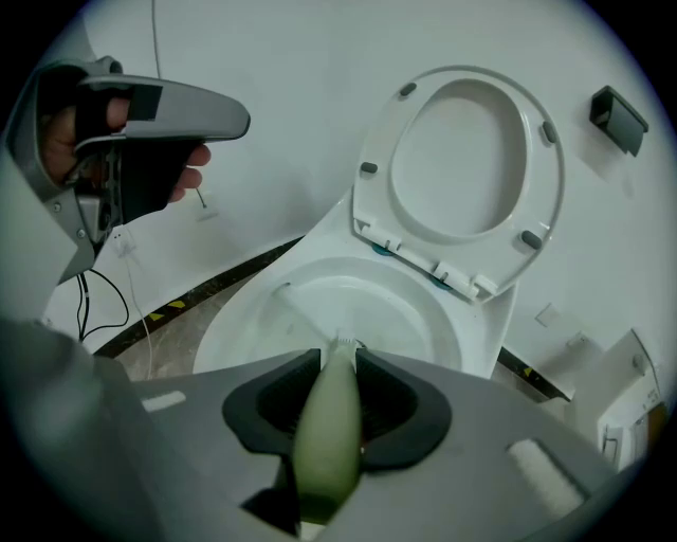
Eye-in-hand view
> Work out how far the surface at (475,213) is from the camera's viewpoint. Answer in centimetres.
roughly 21.7 cm
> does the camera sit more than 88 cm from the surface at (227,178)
no
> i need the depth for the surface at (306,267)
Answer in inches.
roughly 12.0 in
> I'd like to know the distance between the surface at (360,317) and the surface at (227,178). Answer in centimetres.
roughly 66.6 cm
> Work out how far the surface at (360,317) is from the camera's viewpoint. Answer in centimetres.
roughly 33.8 cm
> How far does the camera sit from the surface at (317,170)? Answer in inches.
roughly 30.7 in
